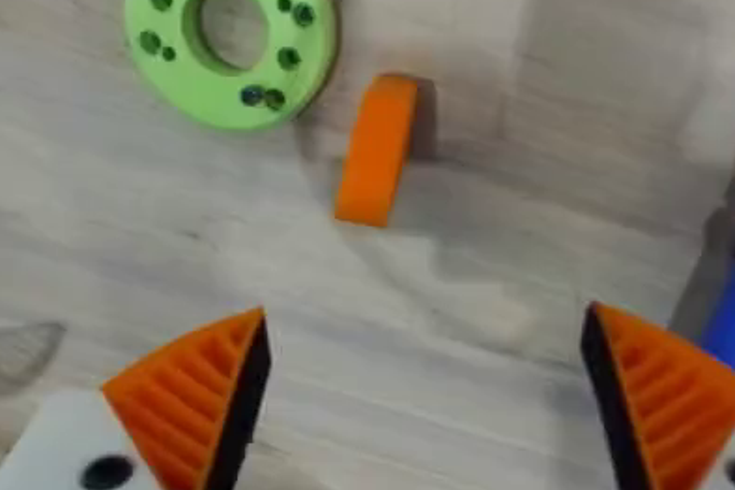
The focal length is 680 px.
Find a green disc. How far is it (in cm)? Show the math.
Position in the image: (238, 100)
Endpoints: (131, 50), (335, 50)
Size in pixels = 335 - 131 = 204 px
True size ≈ 8.9 cm
Depth = focal length · true size / size in pixels = 680 · 8.9 / 204 = 29.7 cm
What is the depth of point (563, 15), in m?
0.299
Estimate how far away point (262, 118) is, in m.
0.307
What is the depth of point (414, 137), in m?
0.326
